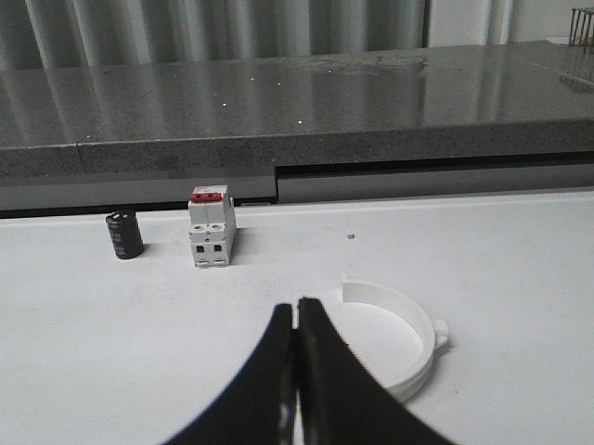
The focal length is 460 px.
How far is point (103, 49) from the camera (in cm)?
105.2
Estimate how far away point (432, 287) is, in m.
0.420
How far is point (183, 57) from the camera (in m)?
1.067
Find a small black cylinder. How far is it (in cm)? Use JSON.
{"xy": [122, 222], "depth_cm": 47.4}
